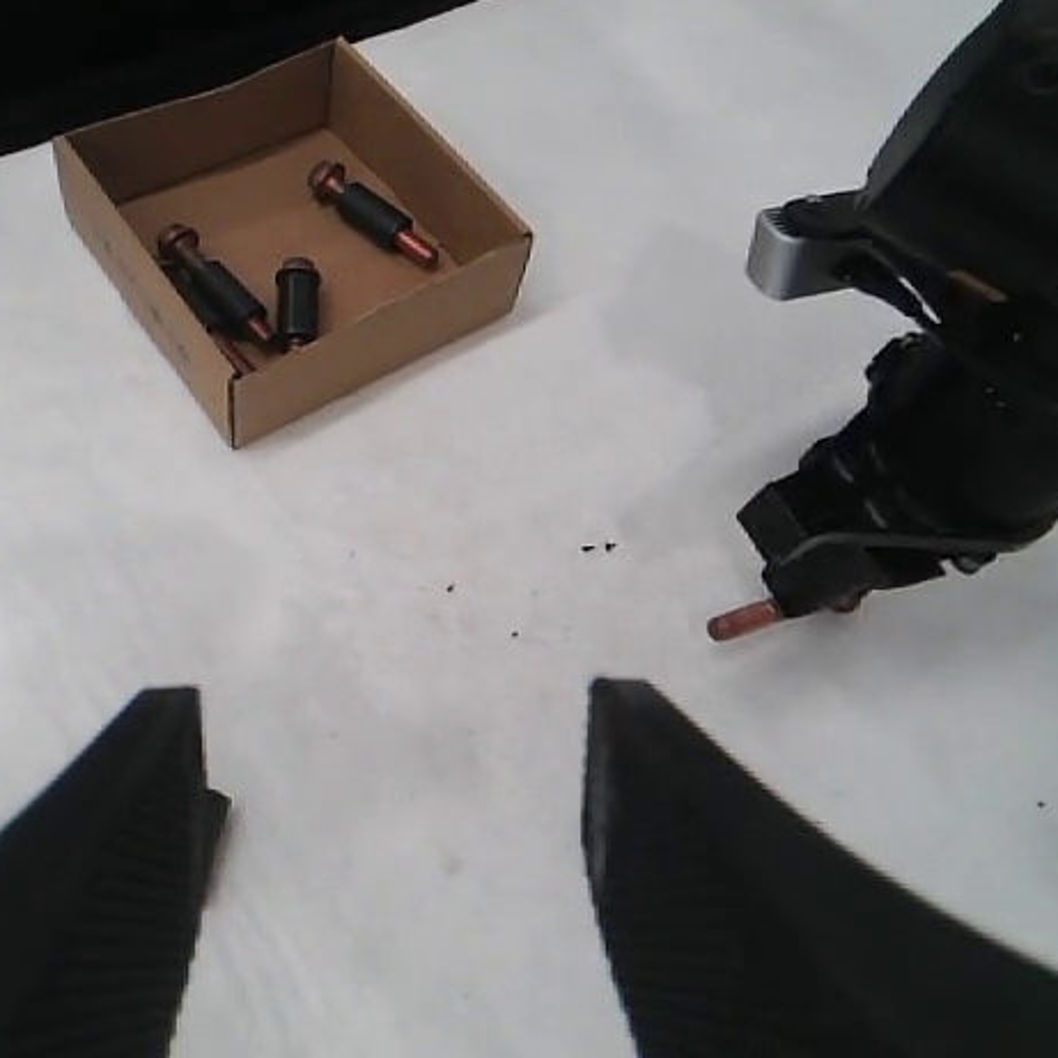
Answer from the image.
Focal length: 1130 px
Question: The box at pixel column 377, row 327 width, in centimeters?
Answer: I'd say 15.7 cm.

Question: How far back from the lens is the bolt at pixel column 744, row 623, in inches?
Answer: Maybe 16.4 in.

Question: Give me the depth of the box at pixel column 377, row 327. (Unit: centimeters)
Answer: Close to 45.2 cm.

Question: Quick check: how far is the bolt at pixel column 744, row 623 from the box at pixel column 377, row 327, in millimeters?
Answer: Roughly 179 mm in a straight line.

